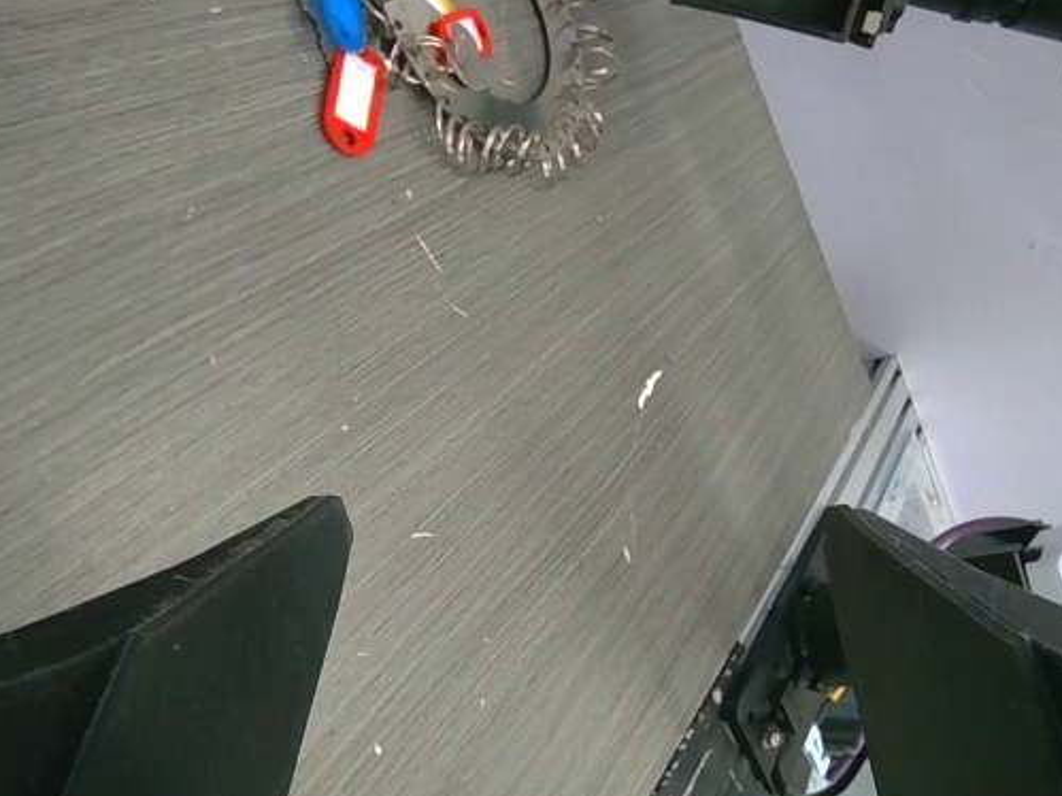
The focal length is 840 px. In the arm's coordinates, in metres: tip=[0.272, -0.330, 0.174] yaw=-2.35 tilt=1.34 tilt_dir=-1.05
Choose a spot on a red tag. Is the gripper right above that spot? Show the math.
Red tag: pixel (356, 88)
Where the gripper would land: (189, 589)
Gap right in the picture ≈ 0.024 m
Gap up in the picture ≈ 0.191 m
Picture right, in the arm's axes = (cos(yaw), sin(yaw)) = (cos(-2.35), sin(-2.35)) = (-0.703, -0.711)
Picture up, in the arm's axes = (-sin(yaw), cos(yaw)) = (0.711, -0.703)
Move = gap right · picture right + gap up · picture up = 0.024 · (-0.703, -0.711) + 0.191 · (0.711, -0.703) = (0.119, -0.151) m
New position = tip + move = (0.272, -0.330) + (0.119, -0.151) = (0.391, -0.481) m
Length of the move = √(0.119² + (-0.151)²) = 0.192 m
Lined up (within 0.02 m)? 0.192 ≥ 0.02, so no
